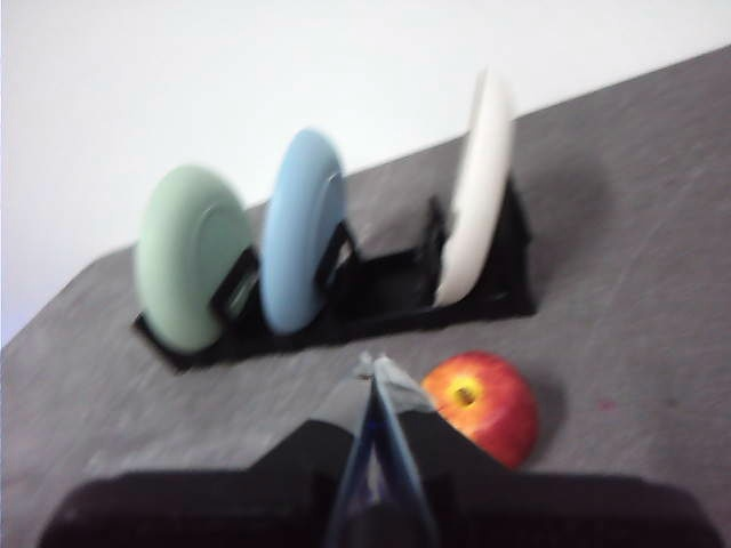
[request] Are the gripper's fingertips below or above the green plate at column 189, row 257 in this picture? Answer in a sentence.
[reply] In the picture, the gripper's fingertips are below the green plate at column 189, row 257.
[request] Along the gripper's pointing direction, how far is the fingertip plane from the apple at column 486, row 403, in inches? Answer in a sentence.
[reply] Measured along the approach axis, the fingertips are short of the apple at column 486, row 403 by 5.3 inches.
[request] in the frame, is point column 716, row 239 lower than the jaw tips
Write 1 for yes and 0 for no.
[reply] 0.
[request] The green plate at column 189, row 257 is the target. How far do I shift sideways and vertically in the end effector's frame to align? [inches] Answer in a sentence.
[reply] The alignment correction needed for the green plate at column 189, row 257 in the gripper's own frame is 6.6 inches to the left and 3.4 inches down.
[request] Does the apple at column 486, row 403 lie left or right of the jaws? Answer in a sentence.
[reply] Relative to the end effector, the apple at column 486, row 403 falls on the right.
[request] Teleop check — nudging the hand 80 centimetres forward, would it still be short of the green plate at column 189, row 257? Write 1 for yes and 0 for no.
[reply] 0
